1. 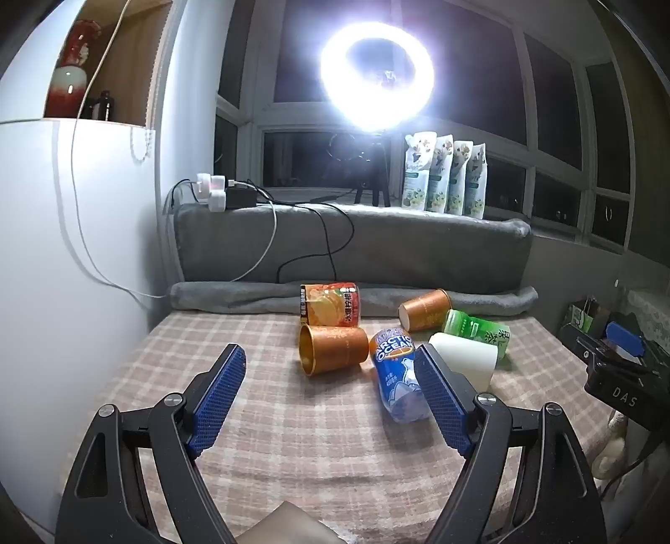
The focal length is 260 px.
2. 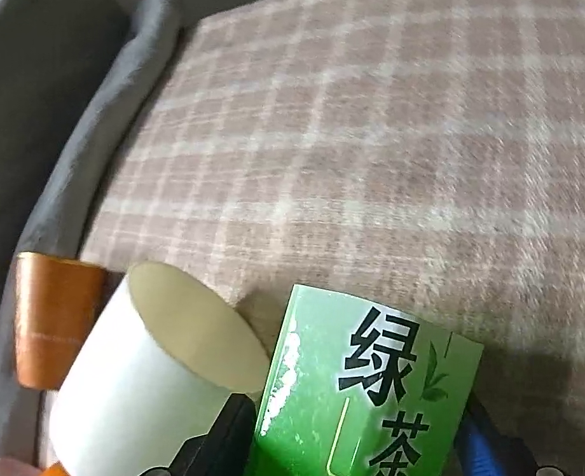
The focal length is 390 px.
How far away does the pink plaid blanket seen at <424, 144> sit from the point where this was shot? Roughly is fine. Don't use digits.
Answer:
seventeen centimetres
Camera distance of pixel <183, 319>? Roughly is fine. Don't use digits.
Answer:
fourteen centimetres
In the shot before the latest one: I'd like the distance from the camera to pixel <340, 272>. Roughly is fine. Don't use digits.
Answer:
fifty-one centimetres
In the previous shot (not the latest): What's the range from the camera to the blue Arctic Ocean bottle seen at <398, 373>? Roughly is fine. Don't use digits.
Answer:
twenty-six centimetres
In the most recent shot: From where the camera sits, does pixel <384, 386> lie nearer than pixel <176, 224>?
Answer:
yep
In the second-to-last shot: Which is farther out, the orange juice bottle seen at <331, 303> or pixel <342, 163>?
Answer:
pixel <342, 163>
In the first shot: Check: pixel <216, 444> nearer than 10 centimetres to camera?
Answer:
nope
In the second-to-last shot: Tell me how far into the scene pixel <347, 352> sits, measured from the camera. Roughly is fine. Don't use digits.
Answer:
thirty-two centimetres
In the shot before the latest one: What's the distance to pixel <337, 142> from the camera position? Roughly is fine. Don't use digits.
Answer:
one hundred twelve centimetres
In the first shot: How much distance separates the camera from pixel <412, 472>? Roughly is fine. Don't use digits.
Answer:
nineteen centimetres
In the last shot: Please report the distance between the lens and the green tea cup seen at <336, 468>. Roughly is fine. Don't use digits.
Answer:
eight centimetres
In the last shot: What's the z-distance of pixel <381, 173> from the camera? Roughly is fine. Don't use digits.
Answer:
seventeen centimetres
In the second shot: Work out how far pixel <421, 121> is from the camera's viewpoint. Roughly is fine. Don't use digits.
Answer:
seventeen centimetres
